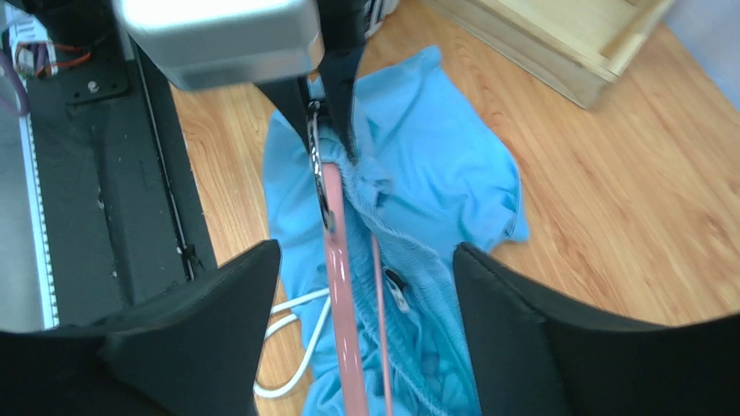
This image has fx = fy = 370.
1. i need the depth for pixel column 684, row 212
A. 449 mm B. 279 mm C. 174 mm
A
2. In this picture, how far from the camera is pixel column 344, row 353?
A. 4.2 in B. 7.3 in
B
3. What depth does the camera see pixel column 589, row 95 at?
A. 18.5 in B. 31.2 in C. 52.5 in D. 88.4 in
A
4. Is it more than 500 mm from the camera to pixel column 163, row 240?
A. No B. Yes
A
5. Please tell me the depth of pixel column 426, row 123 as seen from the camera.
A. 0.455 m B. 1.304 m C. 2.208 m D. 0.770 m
A
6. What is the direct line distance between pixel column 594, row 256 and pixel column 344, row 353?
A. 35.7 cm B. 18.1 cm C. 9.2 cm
A
